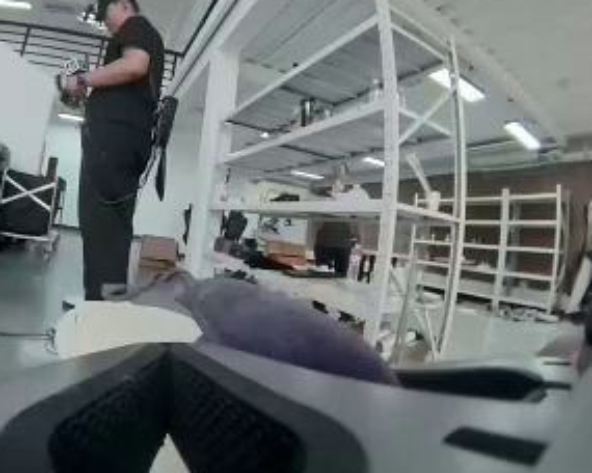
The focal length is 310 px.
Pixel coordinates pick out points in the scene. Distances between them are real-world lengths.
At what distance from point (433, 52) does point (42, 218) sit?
3076 mm

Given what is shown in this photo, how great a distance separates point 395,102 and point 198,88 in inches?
131.60

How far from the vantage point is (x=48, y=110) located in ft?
8.621

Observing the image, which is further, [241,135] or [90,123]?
[241,135]

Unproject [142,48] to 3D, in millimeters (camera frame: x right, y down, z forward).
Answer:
(-622, -841, 1113)

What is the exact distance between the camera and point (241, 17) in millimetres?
2384

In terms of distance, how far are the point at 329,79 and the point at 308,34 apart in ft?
4.735

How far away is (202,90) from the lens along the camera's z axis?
12.696ft

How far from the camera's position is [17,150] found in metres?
2.431

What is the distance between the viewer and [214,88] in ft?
9.584

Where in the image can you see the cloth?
(279, 324)

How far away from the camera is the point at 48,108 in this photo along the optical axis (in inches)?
103.32

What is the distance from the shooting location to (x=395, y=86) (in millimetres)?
1314

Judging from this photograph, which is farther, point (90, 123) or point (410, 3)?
point (410, 3)

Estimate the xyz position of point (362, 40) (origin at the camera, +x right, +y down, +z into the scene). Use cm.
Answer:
(40.0, -95.6, 149.1)

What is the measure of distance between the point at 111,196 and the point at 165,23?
7.592 meters

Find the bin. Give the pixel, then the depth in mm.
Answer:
[115, 328], 370 mm

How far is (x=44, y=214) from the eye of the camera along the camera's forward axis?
2.094 meters

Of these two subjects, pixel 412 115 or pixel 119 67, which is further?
pixel 412 115
